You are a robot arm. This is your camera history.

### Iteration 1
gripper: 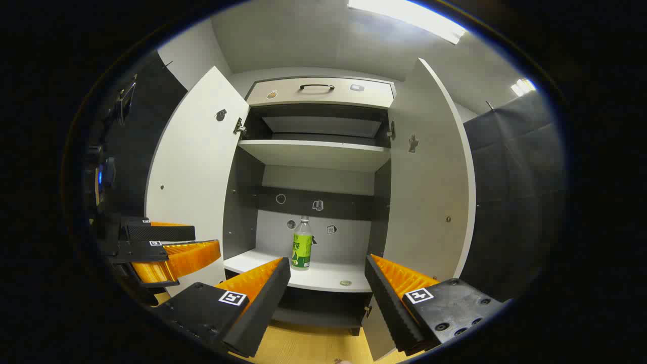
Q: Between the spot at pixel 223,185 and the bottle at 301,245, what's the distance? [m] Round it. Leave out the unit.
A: 0.31
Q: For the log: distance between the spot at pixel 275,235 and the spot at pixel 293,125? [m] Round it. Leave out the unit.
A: 0.52

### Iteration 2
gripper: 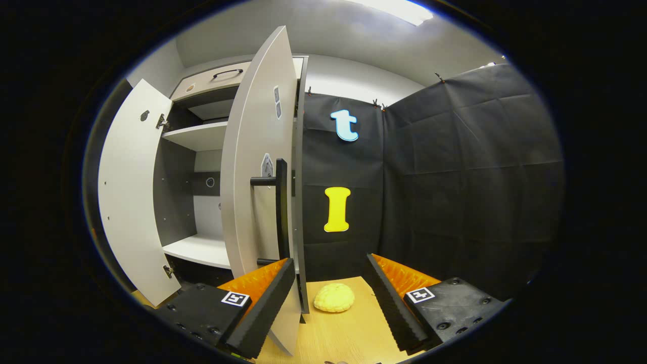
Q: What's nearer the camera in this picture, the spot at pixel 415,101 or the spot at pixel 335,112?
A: spot at pixel 415,101
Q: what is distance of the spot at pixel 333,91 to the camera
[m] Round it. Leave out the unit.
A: 1.23
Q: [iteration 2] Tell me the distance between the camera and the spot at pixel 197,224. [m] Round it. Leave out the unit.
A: 0.53
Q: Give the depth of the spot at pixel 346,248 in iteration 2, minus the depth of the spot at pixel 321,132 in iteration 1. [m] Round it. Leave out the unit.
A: 0.48

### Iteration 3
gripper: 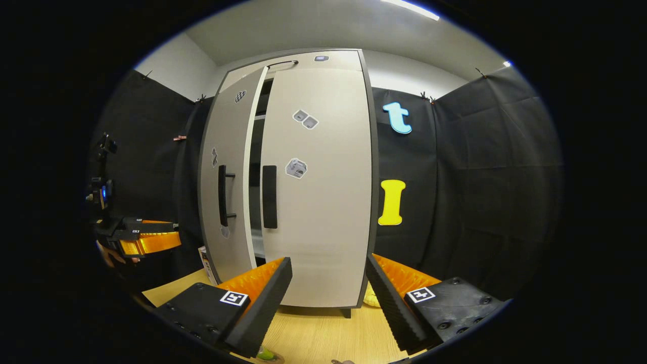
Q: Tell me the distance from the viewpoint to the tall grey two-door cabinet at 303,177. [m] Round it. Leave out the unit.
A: 0.38
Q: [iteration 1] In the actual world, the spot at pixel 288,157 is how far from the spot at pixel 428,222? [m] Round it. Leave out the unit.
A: 0.49
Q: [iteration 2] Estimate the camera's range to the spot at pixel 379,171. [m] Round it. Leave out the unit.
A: 1.22
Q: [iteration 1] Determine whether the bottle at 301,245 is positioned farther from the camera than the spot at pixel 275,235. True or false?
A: false
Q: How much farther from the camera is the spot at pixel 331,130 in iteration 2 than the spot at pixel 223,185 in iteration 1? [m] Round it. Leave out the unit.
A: 0.75
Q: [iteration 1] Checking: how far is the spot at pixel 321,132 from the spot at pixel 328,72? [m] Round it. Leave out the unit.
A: 0.69
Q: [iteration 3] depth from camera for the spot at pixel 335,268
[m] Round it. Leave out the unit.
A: 0.38
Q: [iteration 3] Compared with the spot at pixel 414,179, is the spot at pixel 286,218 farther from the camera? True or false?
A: false
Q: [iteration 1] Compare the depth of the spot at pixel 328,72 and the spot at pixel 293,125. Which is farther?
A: spot at pixel 328,72
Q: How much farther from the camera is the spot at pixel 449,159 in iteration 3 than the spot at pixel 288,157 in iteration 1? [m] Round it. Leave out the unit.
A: 0.31
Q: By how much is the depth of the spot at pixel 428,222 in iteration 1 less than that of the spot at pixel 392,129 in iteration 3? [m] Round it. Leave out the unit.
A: 0.85
